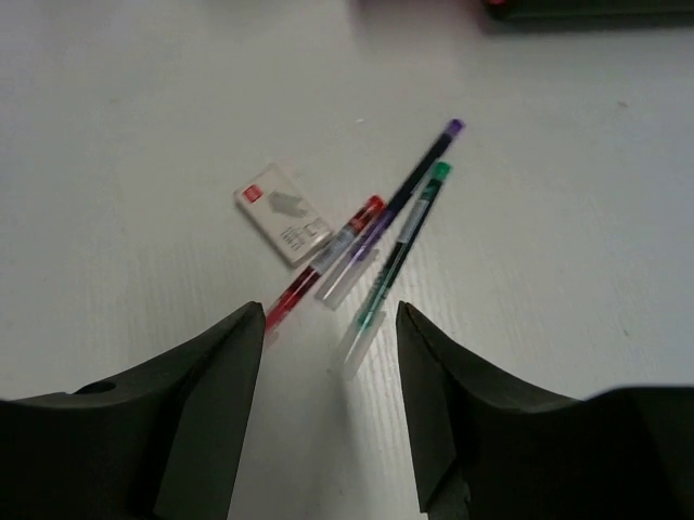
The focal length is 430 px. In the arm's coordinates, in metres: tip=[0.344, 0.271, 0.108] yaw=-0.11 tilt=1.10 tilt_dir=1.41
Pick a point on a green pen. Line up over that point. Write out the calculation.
Green pen: pixel (364, 325)
Spot straight below the gripper: (321, 330)
Error right in the picture ≈ 0.024 m
Error up in the picture ≈ 0.004 m
Picture right, in the arm's axes = (cos(yaw), sin(yaw)) = (cos(-0.11), sin(-0.11)) = (0.994, -0.110)
Picture up, in the arm's axes = (-sin(yaw), cos(yaw)) = (0.110, 0.994)
Move = error right * picture right + error up * picture up = 0.024 * (0.994, -0.110) + 0.004 * (0.110, 0.994) = (0.024, 0.001) m
New position = tip + move = (0.344, 0.271) + (0.024, 0.001) = (0.368, 0.272) m
Length of the move = sqrt(0.024^2 + 0.001^2) = 0.024 m
Already lined up (within 0.02 m)? 0.024 >= 0.02, so no
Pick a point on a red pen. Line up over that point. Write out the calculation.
Red pen: pixel (374, 205)
Spot straight below the gripper: (321, 330)
Error right in the picture ≈ 0.030 m
Error up in the picture ≈ 0.075 m
Picture right, in the arm's axes = (cos(yaw), sin(yaw)) = (cos(-0.11), sin(-0.11)) = (0.994, -0.110)
Picture up, in the arm's axes = (-sin(yaw), cos(yaw)) = (0.110, 0.994)
Move = error right * picture right + error up * picture up = 0.030 * (0.994, -0.110) + 0.075 * (0.110, 0.994) = (0.038, 0.071) m
New position = tip + move = (0.344, 0.271) + (0.038, 0.071) = (0.382, 0.342) m
Length of the move = sqrt(0.038^2 + 0.071^2) = 0.081 m
Already lined up (within 0.02 m)? 0.081 >= 0.02, so no
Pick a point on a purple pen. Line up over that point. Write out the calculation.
Purple pen: pixel (355, 262)
Spot straight below the gripper: (321, 330)
Error right in the picture ≈ 0.019 m
Error up in the picture ≈ 0.040 m
Picture right, in the arm's axes = (cos(yaw), sin(yaw)) = (cos(-0.11), sin(-0.11)) = (0.994, -0.110)
Picture up, in the arm's axes = (-sin(yaw), cos(yaw)) = (0.110, 0.994)
Move = error right * picture right + error up * picture up = 0.019 * (0.994, -0.110) + 0.040 * (0.110, 0.994) = (0.023, 0.038) m
New position = tip + move = (0.344, 0.271) + (0.023, 0.038) = (0.367, 0.309) m
Length of the move = sqrt(0.023^2 + 0.038^2) = 0.044 m
Already lined up (within 0.02 m)? 0.044 >= 0.02, so no
